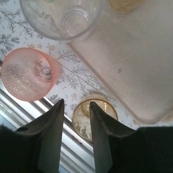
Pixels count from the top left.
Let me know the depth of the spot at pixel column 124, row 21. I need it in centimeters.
It's 26.3 cm away.
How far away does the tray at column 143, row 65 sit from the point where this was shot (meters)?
Its depth is about 0.278 m.
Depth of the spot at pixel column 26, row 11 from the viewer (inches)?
The spot at pixel column 26, row 11 sits about 5.4 in away.
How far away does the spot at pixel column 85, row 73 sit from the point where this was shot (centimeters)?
28.9 cm, roughly.
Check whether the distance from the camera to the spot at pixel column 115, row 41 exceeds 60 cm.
No
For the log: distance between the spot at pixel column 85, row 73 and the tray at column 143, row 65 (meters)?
Close to 0.113 m.
